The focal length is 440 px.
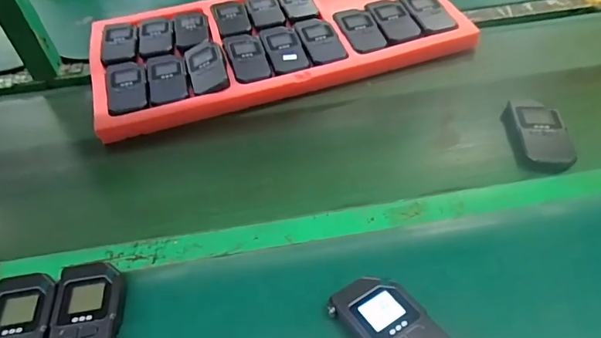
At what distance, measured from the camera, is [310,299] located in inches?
16.26

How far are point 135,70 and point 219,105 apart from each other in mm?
153

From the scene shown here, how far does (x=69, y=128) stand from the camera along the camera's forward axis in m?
0.69

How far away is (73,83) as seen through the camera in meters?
0.71

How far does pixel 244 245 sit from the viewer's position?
1.459 ft

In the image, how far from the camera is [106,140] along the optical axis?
580 mm

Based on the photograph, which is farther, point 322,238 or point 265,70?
point 265,70

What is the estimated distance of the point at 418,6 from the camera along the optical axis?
2.333ft

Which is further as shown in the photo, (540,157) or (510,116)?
(510,116)

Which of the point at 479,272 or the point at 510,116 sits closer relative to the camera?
the point at 479,272

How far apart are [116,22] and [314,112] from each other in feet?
1.26

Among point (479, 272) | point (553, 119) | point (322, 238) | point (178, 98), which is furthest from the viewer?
point (178, 98)

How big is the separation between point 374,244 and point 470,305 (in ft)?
0.34

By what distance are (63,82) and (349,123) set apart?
1.523 ft

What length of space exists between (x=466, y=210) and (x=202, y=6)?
58.1cm

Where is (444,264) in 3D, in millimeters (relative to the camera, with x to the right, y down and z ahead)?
(137, 90, 416)

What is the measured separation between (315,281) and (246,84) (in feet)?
1.04

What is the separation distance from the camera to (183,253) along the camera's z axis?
0.45 m

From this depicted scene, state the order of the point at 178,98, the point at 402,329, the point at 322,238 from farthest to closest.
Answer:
the point at 178,98 > the point at 322,238 > the point at 402,329

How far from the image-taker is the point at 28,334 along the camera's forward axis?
0.37 meters

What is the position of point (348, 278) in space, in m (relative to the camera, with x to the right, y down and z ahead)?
(0.046, 0.105, 0.420)

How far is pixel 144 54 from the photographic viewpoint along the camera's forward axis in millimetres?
684

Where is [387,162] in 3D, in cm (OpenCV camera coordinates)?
(13.8, -1.0, 69.7)
